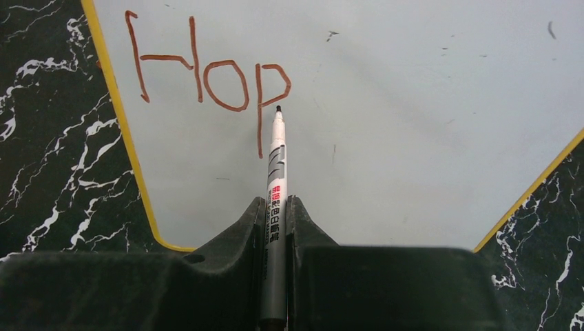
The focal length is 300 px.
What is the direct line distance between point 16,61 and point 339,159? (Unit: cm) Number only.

39.5

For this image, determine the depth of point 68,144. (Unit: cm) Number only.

33.7

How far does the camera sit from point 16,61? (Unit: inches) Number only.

13.7

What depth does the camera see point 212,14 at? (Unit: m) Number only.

0.167

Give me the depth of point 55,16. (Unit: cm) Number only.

36.4

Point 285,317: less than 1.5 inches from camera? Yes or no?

no

